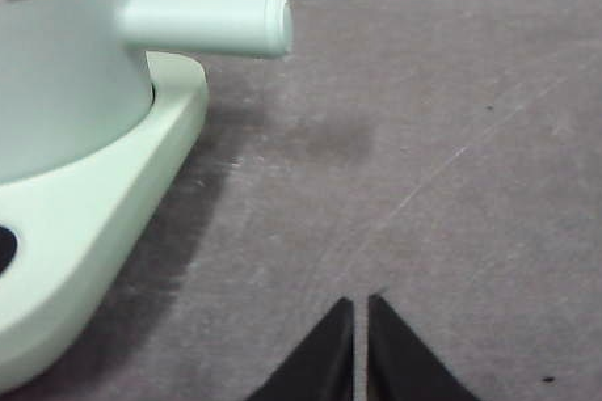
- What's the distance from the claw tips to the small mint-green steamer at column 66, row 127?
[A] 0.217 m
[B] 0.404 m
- [A]
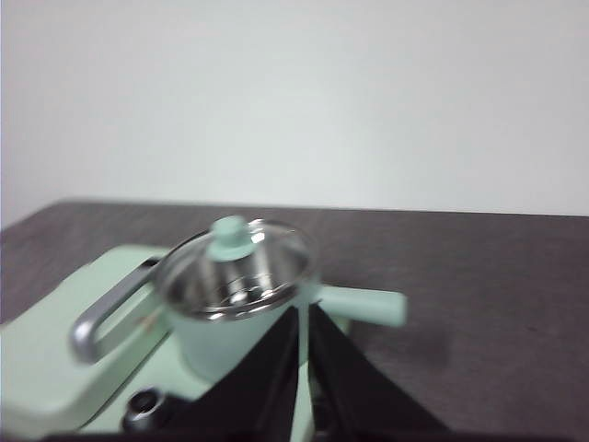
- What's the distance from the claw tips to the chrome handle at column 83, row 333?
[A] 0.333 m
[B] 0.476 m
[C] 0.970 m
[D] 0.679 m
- [A]
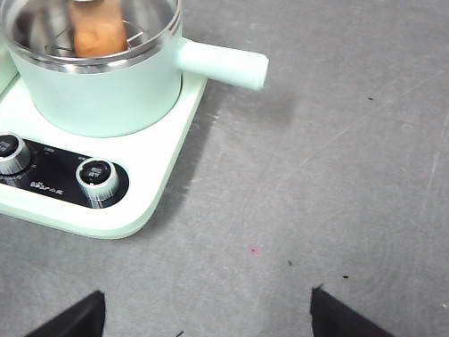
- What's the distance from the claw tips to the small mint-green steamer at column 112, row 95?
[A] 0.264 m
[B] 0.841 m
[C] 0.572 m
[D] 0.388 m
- [A]
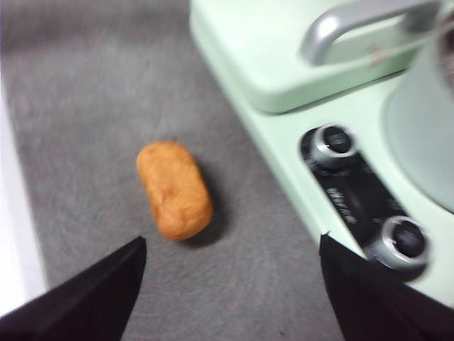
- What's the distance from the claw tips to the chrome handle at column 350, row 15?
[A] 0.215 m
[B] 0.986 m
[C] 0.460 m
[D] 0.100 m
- [A]
